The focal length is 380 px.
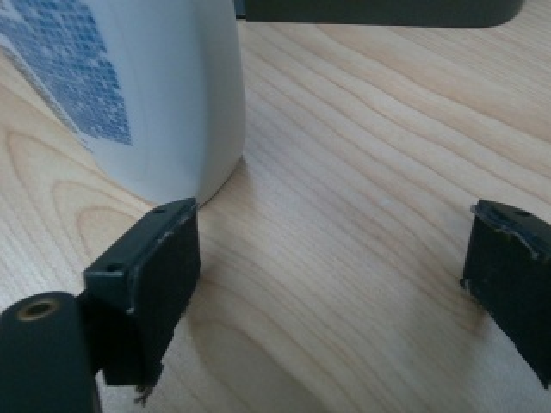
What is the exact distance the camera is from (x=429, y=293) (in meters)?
0.099

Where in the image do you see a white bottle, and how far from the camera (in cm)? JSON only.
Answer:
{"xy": [154, 95], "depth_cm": 6.9}

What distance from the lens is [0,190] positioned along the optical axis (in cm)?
12.3

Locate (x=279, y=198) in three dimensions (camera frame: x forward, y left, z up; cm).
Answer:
(11.6, -0.2, 0.2)

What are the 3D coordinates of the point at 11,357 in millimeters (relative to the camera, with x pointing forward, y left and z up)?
(52, 35, -20)

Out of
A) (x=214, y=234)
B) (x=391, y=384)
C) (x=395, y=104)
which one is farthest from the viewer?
(x=395, y=104)

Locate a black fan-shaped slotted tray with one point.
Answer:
(379,9)

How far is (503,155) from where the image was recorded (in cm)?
11.9

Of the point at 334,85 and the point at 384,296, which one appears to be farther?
the point at 334,85

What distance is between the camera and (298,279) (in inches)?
4.06

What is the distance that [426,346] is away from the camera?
0.093m

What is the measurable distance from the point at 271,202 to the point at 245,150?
2.2 centimetres

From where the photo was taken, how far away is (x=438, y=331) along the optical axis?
0.094m

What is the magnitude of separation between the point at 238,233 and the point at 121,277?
52mm

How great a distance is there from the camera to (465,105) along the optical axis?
0.130m

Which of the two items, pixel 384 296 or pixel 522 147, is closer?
pixel 384 296

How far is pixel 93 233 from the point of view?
114 mm

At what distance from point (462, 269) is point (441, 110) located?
2.31 inches

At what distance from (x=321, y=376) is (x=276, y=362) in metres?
0.012
